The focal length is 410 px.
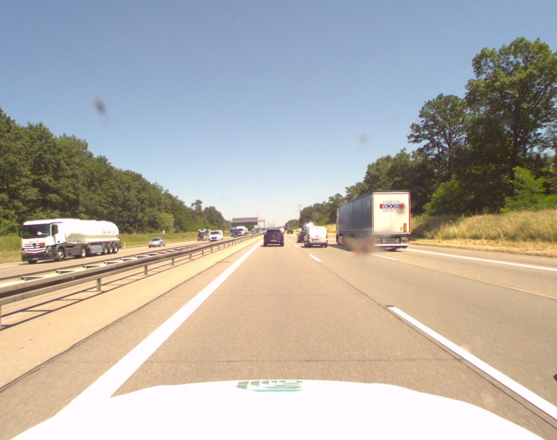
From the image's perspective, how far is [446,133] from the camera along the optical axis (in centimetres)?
6145

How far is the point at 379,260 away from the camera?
64.6ft

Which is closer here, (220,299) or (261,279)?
(220,299)

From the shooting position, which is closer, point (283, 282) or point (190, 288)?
point (190, 288)

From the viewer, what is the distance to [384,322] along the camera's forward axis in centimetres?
672

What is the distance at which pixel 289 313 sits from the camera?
7515 mm

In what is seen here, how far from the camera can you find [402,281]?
1186 centimetres

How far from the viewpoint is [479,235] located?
3200 cm

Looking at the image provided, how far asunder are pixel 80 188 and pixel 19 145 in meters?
13.9

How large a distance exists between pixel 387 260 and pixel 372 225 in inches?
314

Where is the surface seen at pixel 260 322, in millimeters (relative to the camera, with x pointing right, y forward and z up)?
(-299, 6758, -1694)

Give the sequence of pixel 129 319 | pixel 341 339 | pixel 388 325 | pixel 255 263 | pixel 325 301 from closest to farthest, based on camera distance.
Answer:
pixel 341 339, pixel 388 325, pixel 129 319, pixel 325 301, pixel 255 263

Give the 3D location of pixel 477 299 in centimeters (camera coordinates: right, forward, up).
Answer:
(420, 876, -168)

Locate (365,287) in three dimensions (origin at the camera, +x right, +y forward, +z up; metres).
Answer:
(2.25, 10.74, -1.77)

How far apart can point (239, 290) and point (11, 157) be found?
58.1 metres

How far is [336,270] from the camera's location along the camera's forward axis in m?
15.7

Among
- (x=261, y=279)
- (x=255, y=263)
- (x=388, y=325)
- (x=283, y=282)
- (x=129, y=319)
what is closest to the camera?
(x=388, y=325)

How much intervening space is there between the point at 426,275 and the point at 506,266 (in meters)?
5.27

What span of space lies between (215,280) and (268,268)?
4.16m

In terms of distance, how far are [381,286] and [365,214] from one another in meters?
19.0

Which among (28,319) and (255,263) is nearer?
(28,319)

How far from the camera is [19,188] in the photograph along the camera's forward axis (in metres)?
57.9

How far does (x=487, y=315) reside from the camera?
7134 millimetres
